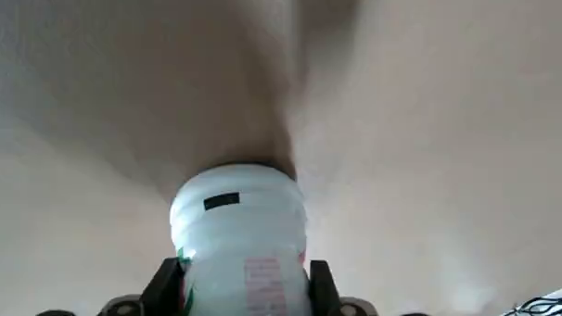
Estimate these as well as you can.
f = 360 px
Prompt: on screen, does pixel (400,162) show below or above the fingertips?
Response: above

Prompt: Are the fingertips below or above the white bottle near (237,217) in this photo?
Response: below

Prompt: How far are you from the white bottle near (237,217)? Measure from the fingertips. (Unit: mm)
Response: 32 millimeters

